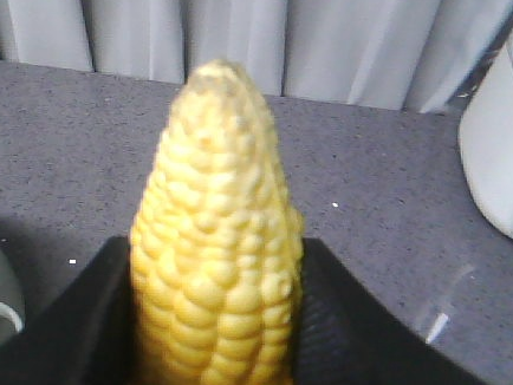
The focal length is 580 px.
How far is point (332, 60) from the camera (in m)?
0.70
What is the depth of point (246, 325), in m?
0.10
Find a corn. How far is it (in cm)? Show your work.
Location: (215, 233)
Edge pixels: (131, 248), (300, 249)
Size in the image = √((300 - 131)² + (249 - 248)²) = 169 px
Physical size ≈ 3.1 cm
Depth = focal length · physical size / size in the image = 580 · 3.1 / 169 = 10.6 cm
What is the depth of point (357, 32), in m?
0.67
